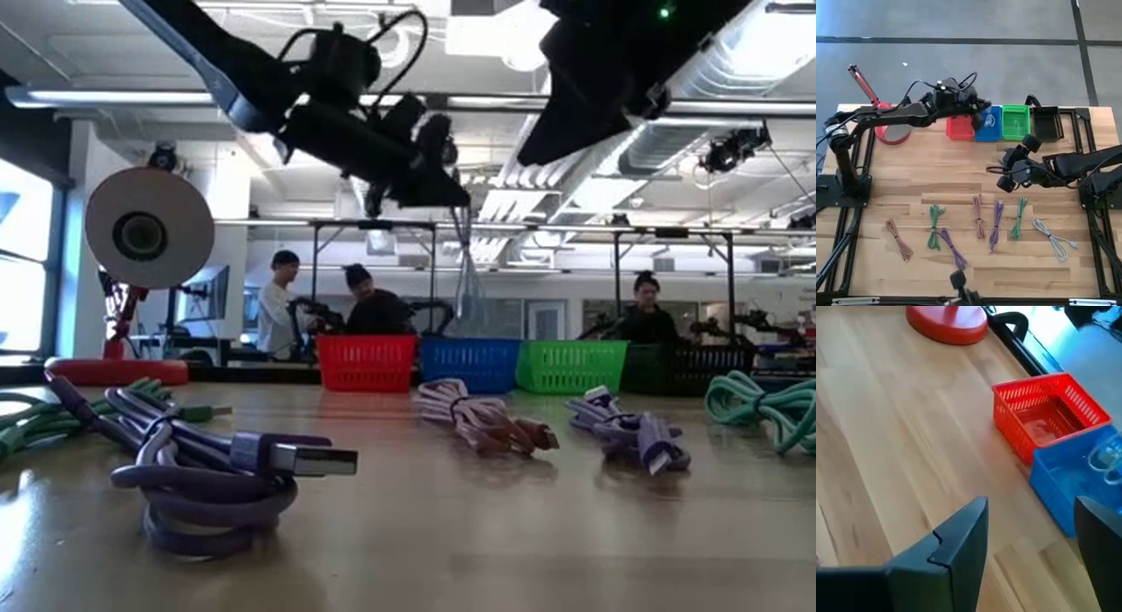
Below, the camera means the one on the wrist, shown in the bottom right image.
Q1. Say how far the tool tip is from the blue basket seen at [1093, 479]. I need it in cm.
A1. About 31.2 cm straight-line.

